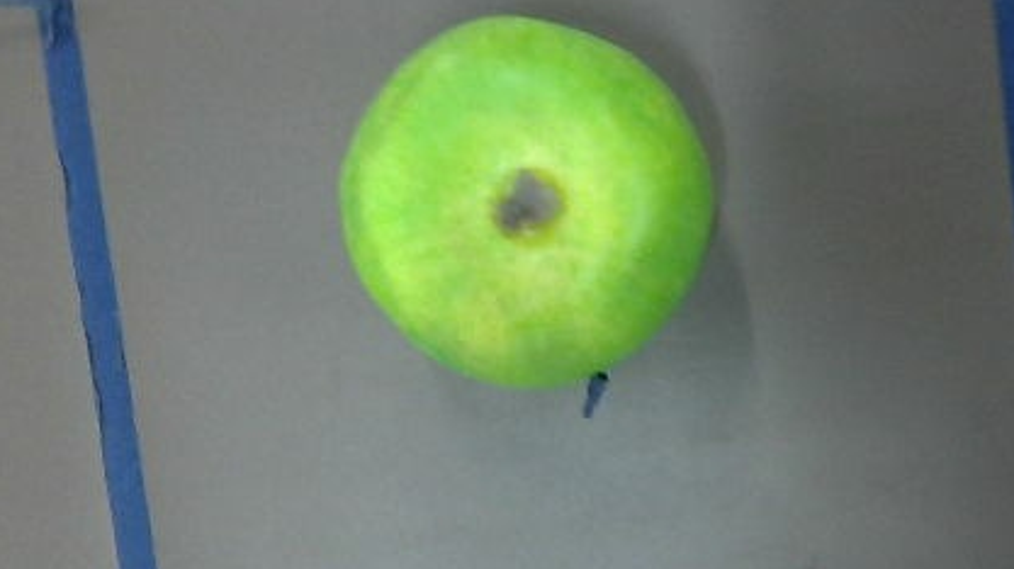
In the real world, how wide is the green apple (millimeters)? 74 mm
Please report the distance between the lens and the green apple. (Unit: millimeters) 218 mm
